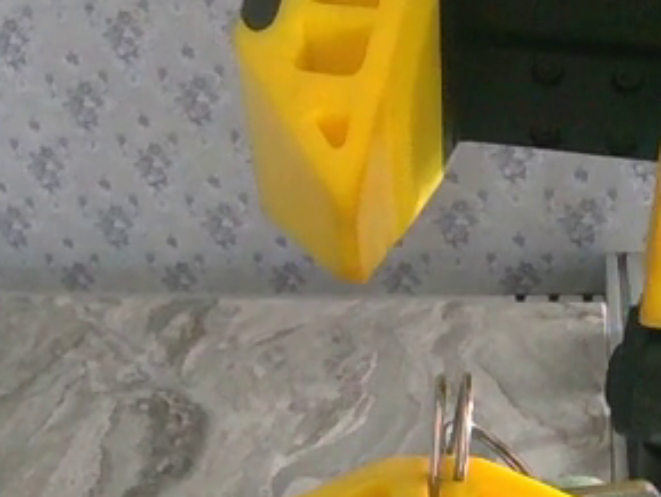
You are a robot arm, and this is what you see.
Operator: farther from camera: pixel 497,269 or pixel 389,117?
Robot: Pixel 497,269
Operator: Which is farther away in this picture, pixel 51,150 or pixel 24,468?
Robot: Pixel 51,150
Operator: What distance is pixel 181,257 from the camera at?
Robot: ~36.7 in
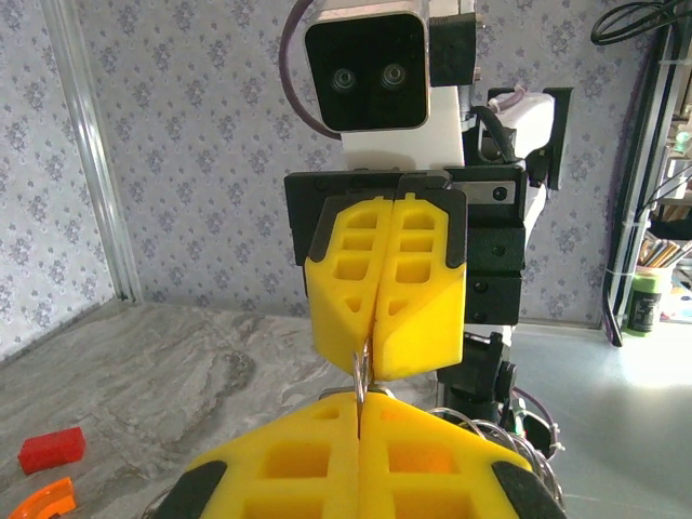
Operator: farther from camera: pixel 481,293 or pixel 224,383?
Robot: Pixel 224,383
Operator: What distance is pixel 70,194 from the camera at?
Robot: ~33.6 in
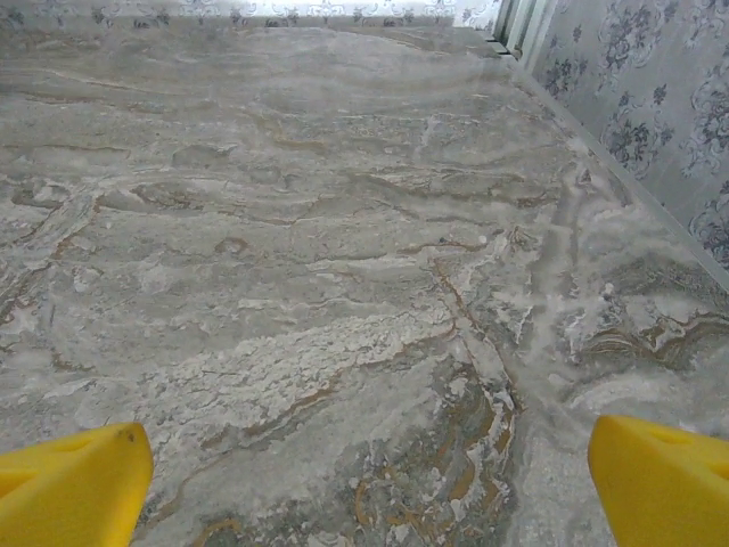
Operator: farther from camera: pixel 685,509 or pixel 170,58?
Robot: Pixel 170,58
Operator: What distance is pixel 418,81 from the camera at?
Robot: ~13.3 in
